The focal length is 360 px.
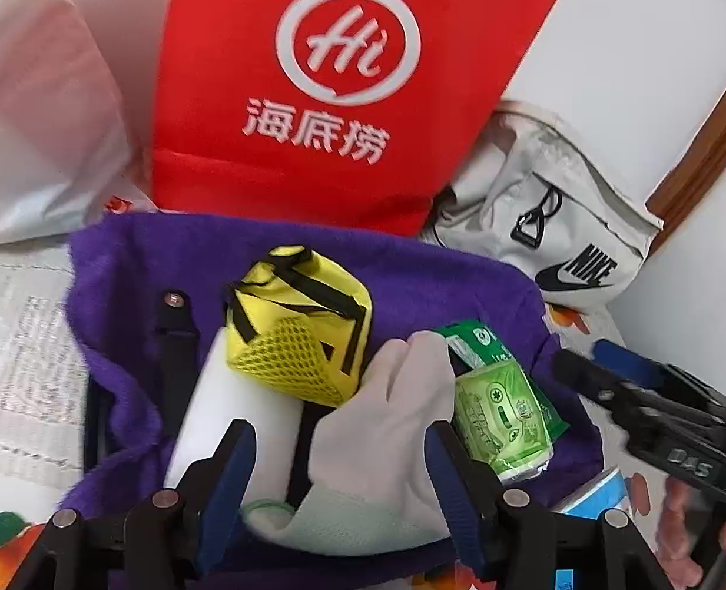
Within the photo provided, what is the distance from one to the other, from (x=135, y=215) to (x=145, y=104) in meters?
0.093

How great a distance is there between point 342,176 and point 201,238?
0.357 feet

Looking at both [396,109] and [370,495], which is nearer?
[370,495]

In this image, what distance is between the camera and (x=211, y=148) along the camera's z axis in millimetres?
220

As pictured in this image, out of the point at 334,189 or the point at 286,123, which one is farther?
the point at 334,189

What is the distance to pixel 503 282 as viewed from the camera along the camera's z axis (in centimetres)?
31.5

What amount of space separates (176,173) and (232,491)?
0.751 feet

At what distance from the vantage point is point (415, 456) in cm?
12.7

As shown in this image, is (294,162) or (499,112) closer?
(294,162)

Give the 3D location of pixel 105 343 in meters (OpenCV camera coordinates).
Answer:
(-0.116, 0.019, 0.132)

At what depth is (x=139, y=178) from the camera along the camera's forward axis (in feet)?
0.767

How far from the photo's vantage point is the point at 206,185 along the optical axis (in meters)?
0.241

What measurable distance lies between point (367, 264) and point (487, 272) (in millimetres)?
119

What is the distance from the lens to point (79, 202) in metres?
0.180

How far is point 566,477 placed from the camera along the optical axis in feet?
0.704

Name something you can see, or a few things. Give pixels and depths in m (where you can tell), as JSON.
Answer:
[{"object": "white foam block", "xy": [232, 411]}, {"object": "yellow mesh pouch", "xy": [299, 327]}, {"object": "white glove", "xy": [382, 433], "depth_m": 0.130}, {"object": "purple fuzzy bag", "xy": [405, 280], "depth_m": 0.285}, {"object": "red paper bag", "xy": [347, 74], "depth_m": 0.193}]

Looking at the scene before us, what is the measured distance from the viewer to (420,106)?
8.55 inches

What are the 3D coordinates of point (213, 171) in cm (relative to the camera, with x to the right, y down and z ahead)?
(-10.5, -9.1, 23.3)
